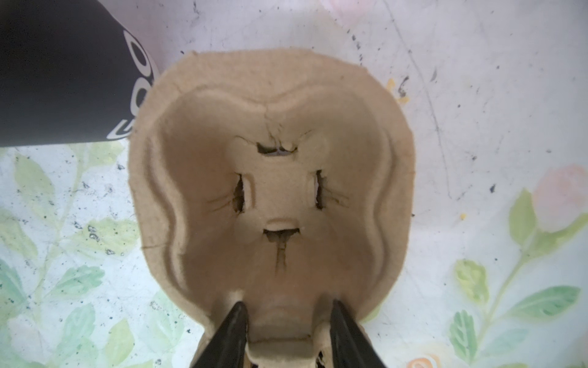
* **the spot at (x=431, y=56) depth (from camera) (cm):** 13.2
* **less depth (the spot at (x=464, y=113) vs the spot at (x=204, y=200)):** spot at (x=204, y=200)
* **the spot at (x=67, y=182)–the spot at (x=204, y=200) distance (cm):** 12.7
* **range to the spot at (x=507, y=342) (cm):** 17.0
